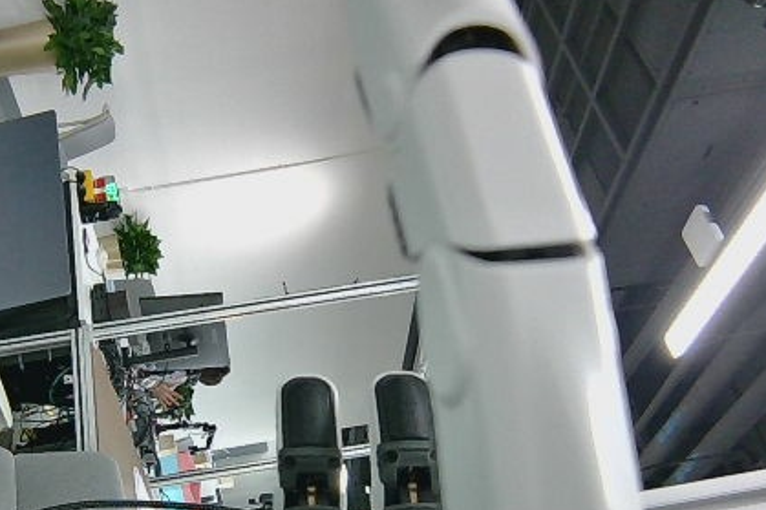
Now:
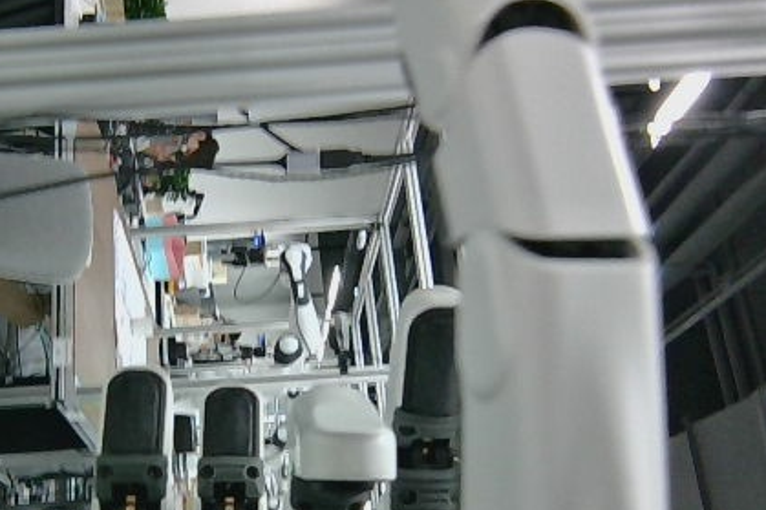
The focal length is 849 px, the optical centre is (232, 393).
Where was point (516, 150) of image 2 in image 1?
moved
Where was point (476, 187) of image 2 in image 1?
moved
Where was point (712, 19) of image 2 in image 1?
out of view
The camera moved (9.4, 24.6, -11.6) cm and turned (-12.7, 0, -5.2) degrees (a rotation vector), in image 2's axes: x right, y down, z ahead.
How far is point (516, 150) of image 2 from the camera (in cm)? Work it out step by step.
Same point in image 1: it moved, so can't triangulate
Estimated depth: about 11.7 cm
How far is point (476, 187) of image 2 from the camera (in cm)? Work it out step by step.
Same point in image 1: it moved, so can't triangulate
Estimated depth: about 11.7 cm
